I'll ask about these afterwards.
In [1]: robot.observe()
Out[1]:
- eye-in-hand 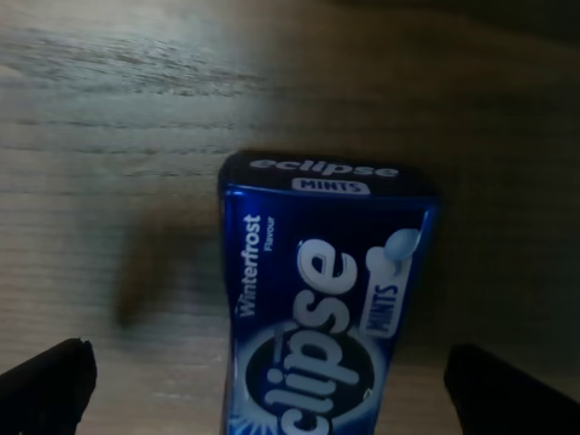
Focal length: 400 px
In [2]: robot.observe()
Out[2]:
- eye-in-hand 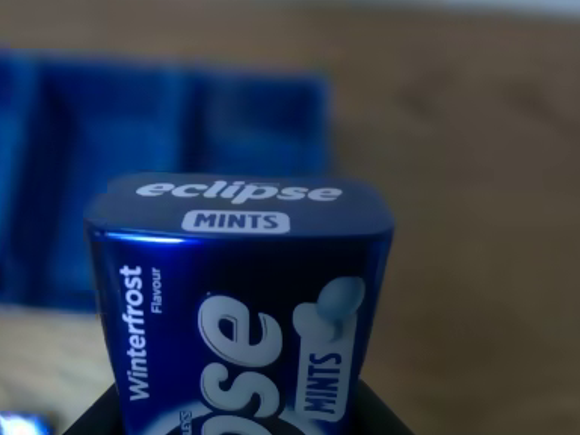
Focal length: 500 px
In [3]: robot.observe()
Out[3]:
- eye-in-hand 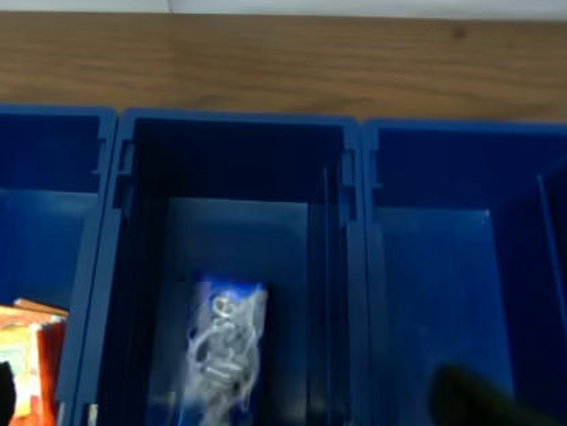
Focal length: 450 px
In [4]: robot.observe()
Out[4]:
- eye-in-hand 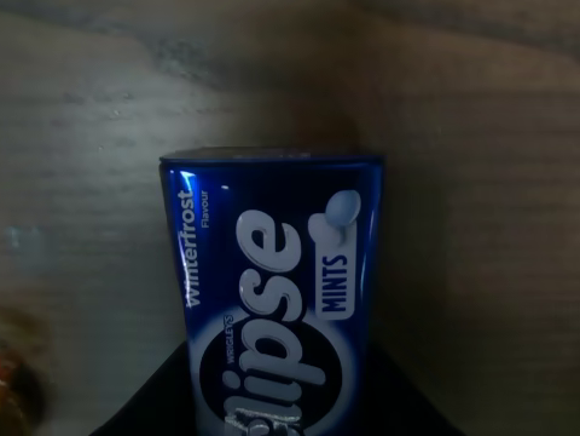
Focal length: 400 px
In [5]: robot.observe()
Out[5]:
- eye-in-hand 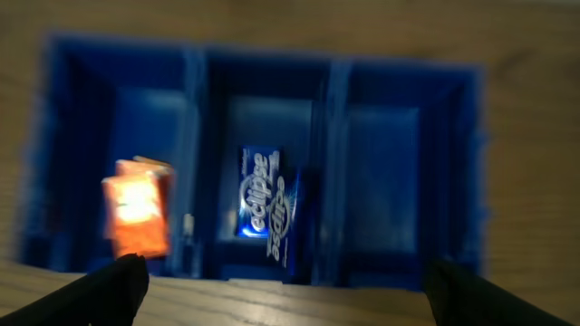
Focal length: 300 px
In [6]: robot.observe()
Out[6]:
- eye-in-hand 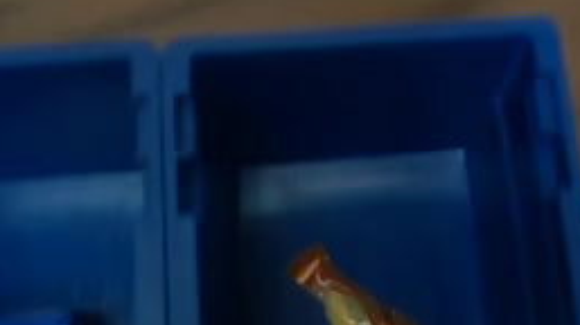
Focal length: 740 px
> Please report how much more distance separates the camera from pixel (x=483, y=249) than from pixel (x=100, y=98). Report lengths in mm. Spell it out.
Thirty-five millimetres
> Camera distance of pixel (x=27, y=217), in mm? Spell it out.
Two hundred fifty-three millimetres
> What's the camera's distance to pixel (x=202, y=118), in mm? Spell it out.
One hundred ninety-nine millimetres
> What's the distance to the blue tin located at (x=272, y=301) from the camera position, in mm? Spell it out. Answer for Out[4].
Sixty-two millimetres
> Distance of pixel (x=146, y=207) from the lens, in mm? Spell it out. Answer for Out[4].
Ninety-one millimetres
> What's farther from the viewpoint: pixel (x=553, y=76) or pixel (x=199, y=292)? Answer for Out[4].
Pixel (x=553, y=76)
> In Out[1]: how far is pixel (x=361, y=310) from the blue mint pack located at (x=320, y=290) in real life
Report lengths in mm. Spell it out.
Nine millimetres
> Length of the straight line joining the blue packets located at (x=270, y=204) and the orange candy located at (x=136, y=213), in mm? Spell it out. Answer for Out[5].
Ninety-nine millimetres
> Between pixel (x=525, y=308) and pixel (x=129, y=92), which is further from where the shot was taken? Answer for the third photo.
Pixel (x=129, y=92)
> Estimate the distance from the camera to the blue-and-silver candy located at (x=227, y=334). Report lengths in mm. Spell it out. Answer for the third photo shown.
Two hundred seven millimetres
